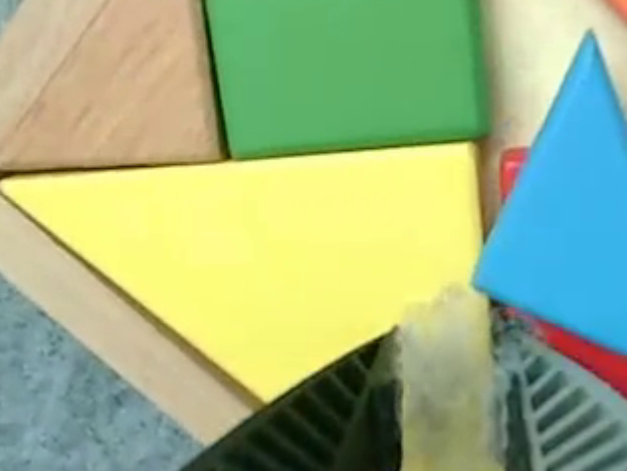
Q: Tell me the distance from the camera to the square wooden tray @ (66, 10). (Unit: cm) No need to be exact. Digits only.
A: 13
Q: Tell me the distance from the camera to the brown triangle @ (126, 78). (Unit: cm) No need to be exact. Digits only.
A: 13
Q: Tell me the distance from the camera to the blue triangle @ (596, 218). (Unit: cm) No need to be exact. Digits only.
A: 11
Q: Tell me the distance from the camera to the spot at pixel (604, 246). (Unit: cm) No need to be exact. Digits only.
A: 11
